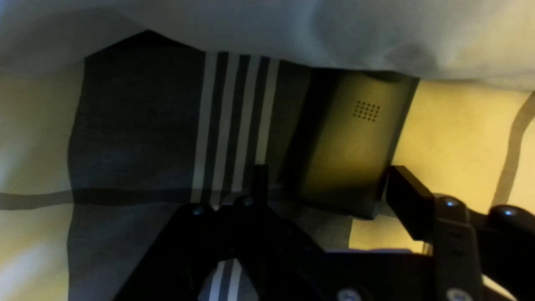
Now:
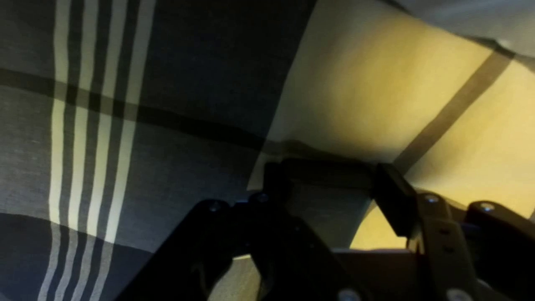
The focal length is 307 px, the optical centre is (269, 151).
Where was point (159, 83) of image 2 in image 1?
[276, 181]
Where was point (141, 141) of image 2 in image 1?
hidden
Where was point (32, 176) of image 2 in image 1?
hidden
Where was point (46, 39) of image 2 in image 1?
[187, 165]
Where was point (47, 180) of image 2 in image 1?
hidden
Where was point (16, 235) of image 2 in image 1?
out of view
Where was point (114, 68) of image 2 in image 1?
[240, 177]
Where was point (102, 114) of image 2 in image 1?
hidden
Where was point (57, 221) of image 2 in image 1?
out of view
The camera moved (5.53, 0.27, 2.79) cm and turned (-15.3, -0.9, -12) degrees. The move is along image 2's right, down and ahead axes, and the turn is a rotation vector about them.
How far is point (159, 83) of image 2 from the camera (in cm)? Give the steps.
Match in image 1: (276, 181)
Lens distortion: small
With the camera's turn undone = (276, 181) rotated by (15.3, 0.9, 12) degrees = (283, 100)
Shift in x = 283 − 159 = 124 px
Pixels from centre = 283 − 269 = 14 px
Depth = (focal length × move right − pixels from centre × move ahead) / shift = (307 × 5.53 − 14 × 2.79) / 124 = (1697.71 − 39.06) / 124 = 1658.65 / 124 = 13.4 cm
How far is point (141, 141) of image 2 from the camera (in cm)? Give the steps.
Match in image 1: hidden, so can't triangulate
Depth by eye ≈ 14.7 cm
